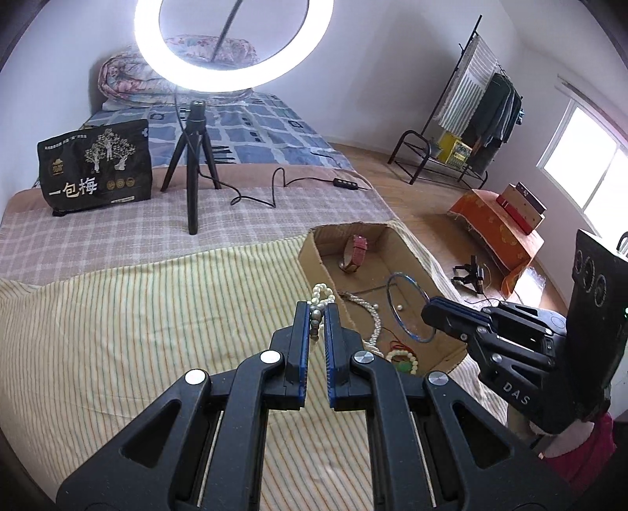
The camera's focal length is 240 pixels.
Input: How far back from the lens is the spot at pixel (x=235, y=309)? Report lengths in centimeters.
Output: 28.4 centimeters
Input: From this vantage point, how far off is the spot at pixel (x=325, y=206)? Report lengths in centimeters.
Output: 51.0 centimeters
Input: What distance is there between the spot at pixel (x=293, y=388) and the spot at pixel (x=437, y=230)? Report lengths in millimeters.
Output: 1542 millimeters
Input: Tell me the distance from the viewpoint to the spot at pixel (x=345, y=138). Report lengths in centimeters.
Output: 185.9 centimeters
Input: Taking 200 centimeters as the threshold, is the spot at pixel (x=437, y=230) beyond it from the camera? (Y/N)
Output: N
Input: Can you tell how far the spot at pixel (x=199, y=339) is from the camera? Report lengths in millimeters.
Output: 240 millimeters
